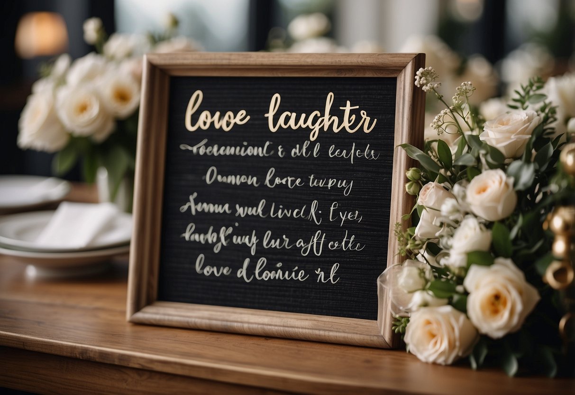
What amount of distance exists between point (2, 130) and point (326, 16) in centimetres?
392

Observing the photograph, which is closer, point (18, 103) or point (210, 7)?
point (18, 103)

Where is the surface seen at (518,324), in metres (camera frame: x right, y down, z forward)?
(0.27, 0.15, 0.58)

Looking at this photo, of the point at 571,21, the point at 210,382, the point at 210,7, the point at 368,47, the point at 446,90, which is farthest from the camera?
the point at 571,21

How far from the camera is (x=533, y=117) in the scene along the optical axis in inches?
27.2

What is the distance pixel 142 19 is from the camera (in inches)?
157

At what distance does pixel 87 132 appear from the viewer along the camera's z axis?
1178 millimetres

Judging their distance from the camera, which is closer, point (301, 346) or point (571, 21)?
point (301, 346)

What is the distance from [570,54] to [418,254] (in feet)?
21.0

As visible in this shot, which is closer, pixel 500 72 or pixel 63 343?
pixel 63 343

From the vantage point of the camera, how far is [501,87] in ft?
19.1

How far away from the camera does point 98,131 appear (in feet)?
3.98

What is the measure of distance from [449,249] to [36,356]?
2.03ft

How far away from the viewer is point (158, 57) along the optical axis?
81cm

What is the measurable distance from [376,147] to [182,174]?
0.32 meters

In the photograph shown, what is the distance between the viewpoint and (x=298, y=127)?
2.55 feet

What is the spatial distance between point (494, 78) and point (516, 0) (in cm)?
584

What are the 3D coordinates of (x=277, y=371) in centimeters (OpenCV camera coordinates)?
(-1, 22, 62)

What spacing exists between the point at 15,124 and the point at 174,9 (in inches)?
64.2

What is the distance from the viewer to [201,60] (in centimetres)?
79

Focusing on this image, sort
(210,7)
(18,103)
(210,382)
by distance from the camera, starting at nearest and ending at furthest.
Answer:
(210,382) < (18,103) < (210,7)

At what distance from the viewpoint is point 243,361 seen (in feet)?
2.13

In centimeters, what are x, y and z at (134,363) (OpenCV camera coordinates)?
(-21, 23, 67)
